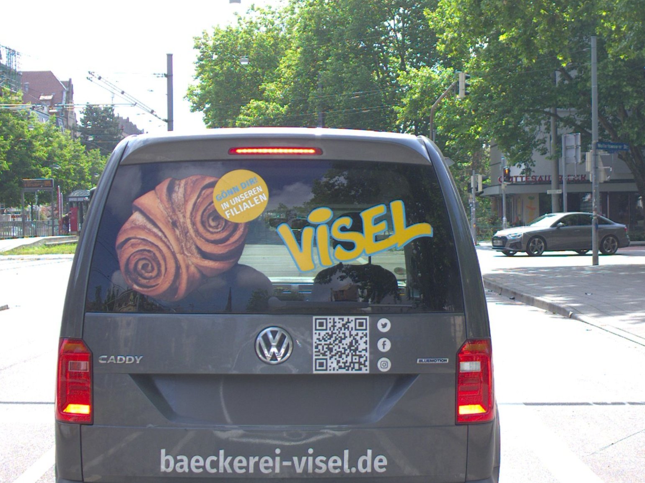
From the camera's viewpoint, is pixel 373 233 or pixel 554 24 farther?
pixel 554 24

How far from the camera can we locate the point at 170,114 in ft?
186

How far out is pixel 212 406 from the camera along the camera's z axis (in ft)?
16.6

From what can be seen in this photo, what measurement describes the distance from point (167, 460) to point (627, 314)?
1558cm

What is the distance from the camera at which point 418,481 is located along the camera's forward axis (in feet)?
16.5

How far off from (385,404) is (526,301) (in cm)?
2045

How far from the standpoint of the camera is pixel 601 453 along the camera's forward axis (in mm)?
9159

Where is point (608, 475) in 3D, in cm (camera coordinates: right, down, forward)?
(169, 137, 848)

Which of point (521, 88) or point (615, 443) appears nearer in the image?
point (615, 443)

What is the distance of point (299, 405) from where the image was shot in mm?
5057

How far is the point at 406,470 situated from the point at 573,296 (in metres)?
19.3

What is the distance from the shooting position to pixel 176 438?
5.00 meters

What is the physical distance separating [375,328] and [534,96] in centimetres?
6617

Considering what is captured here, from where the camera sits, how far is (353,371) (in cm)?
500

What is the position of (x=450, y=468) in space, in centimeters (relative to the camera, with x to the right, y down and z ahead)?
(45, 80, 505)

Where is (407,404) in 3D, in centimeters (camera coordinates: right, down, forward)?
(30, 57, 502)

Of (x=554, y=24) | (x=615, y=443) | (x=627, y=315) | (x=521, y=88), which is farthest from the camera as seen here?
(x=521, y=88)

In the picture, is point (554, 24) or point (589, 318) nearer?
point (589, 318)

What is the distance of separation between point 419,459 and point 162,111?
53890mm

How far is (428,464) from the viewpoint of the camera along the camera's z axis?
5.01m

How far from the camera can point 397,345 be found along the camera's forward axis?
198 inches

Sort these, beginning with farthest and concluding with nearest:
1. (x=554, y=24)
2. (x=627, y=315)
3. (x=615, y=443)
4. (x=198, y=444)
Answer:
(x=554, y=24), (x=627, y=315), (x=615, y=443), (x=198, y=444)

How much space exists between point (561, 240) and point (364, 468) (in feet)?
137
